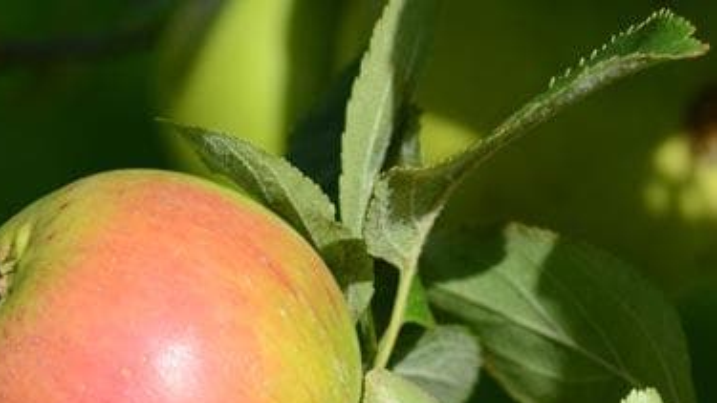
Taking depth into account, the leaf near (436, 182) and the apple near (130, 388) are 6.6 centimetres apart.
Straight-line distance, the point at (289, 209) to the point at (425, 283): 4.0 centimetres.
The depth of the apple near (130, 388) is 43.2 centimetres.
From the lens, the leaf near (436, 182) is about 46.2 centimetres away.
The distance from the camera to the point at (490, 102) is 51.8 centimetres.
Along the camera's viewing axis, the point at (289, 209) is 47.0 centimetres out.
Along the camera's viewing axis, the point at (473, 285) is 49.8 centimetres out.
